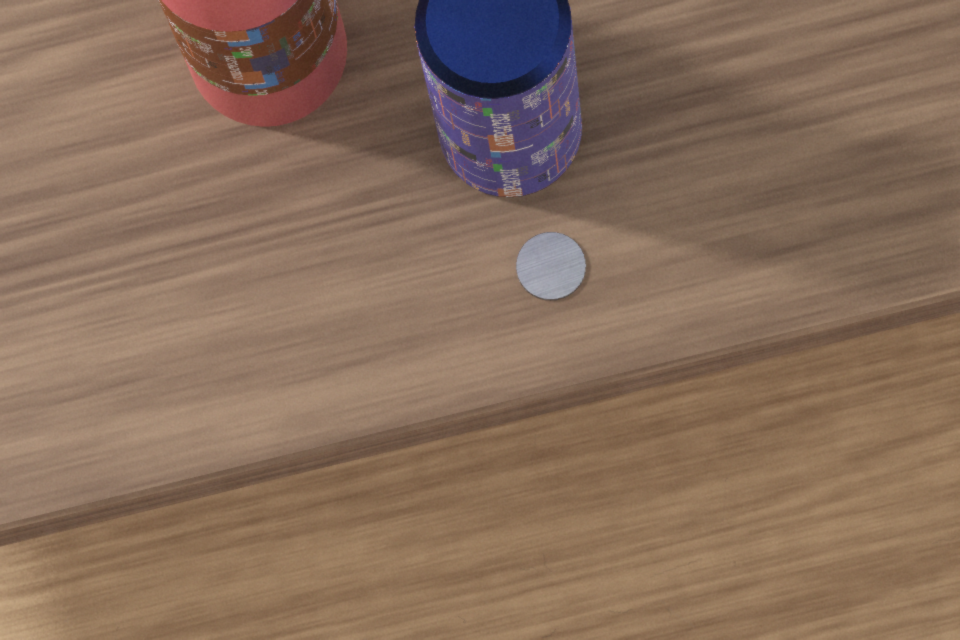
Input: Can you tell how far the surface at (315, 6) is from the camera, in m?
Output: 1.30 m
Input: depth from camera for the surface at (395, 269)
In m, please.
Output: 1.37 m
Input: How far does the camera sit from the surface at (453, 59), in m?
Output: 1.25 m
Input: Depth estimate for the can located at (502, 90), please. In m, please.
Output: 1.25 m
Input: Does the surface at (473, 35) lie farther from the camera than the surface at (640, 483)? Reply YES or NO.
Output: NO
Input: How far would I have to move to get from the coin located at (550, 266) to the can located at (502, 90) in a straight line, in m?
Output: 0.13 m
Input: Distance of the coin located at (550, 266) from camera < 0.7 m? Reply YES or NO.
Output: NO
